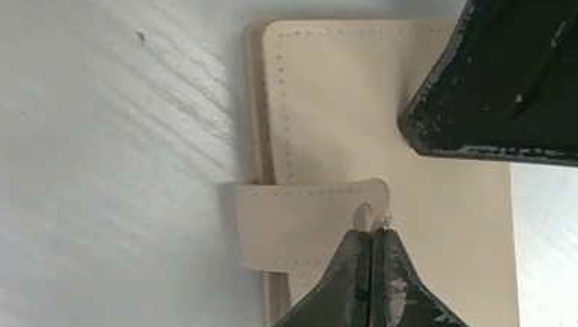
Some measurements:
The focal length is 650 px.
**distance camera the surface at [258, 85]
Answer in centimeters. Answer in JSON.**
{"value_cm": 17.6}

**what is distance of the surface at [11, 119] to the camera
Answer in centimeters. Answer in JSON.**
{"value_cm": 16.0}

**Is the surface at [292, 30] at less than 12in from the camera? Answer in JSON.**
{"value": true}

